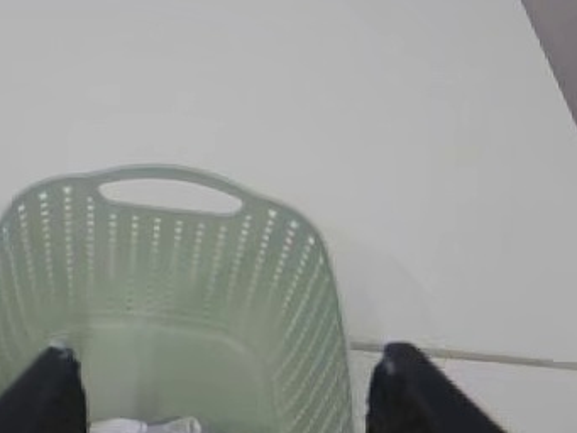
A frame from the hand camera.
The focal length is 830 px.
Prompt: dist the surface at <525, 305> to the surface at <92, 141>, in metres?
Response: About 0.283 metres.

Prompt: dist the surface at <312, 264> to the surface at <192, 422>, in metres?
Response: About 0.088 metres.

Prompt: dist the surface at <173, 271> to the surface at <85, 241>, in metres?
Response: About 0.047 metres.

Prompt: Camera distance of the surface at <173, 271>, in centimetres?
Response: About 41.8 centimetres.

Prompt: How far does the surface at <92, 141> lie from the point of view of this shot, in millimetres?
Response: About 527 millimetres.

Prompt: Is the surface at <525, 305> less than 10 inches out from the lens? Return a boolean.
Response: False

